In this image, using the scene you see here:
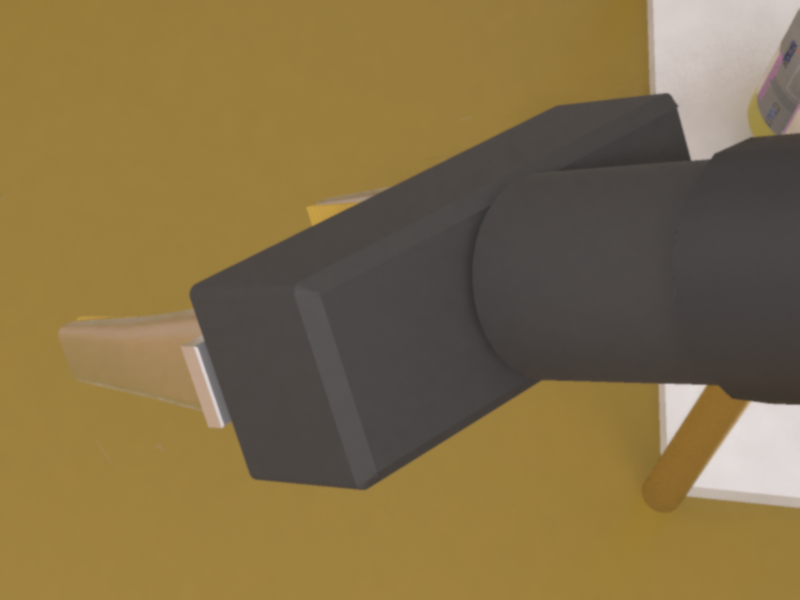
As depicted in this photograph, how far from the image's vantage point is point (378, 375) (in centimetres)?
41.2

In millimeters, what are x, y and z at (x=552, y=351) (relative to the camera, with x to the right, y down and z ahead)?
(32, 11, 417)

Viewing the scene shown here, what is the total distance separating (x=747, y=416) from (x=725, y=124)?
0.160 metres

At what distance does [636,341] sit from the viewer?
39.7 cm

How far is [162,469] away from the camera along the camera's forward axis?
0.847m

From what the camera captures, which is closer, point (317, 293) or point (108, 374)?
point (317, 293)

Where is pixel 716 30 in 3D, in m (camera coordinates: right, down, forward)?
(0.160, -0.136, 1.001)

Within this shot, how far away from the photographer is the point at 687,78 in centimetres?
98.3

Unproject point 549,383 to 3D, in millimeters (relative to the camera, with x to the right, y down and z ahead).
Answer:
(68, 38, 898)

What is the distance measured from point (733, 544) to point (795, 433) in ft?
0.199

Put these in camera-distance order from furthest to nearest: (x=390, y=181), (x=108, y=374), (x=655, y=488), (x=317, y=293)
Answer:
(x=390, y=181)
(x=655, y=488)
(x=108, y=374)
(x=317, y=293)

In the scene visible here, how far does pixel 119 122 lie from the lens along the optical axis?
36.63 inches

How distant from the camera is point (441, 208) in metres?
0.429

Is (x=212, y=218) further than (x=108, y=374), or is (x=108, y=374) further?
(x=212, y=218)

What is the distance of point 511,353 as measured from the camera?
427 millimetres

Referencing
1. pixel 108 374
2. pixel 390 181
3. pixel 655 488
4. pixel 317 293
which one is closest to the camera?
pixel 317 293

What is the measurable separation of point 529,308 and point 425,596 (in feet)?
1.447

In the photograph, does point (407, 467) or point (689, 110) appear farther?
point (689, 110)

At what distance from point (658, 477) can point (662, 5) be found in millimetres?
271

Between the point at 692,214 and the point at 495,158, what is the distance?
0.093 meters

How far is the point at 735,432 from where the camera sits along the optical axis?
888 mm

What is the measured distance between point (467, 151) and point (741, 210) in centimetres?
12.3

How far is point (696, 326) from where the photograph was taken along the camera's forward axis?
0.378 meters
